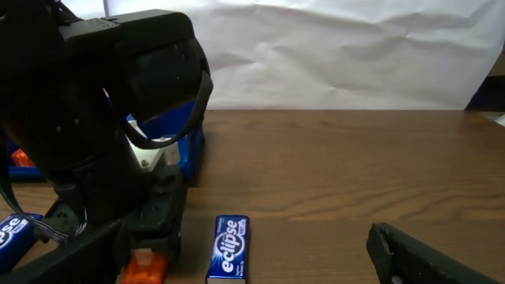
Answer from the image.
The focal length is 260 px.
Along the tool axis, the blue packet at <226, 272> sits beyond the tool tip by 0.080 m.
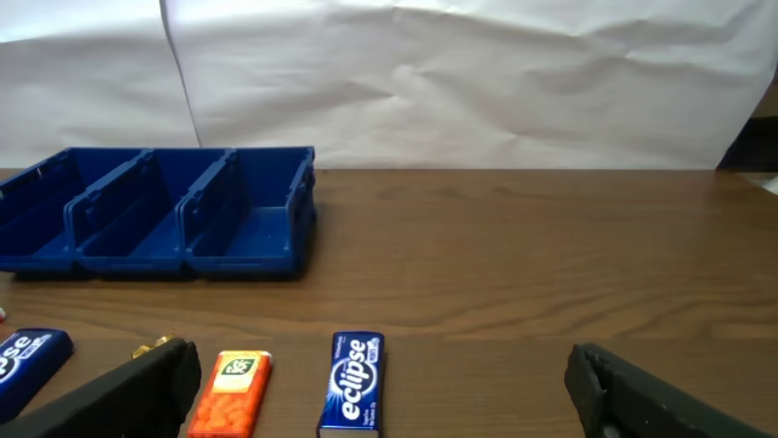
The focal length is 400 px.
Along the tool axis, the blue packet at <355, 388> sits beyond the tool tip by 0.102 m.
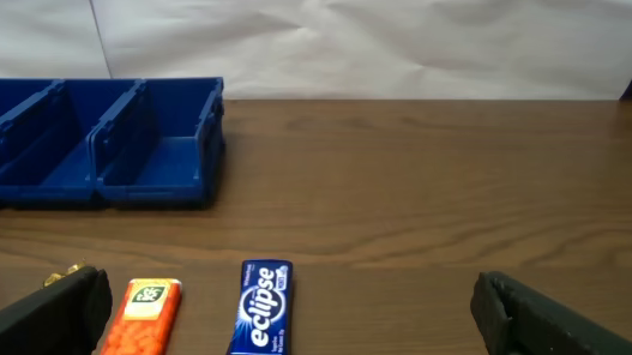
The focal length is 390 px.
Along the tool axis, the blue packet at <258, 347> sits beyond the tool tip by 0.080 m.
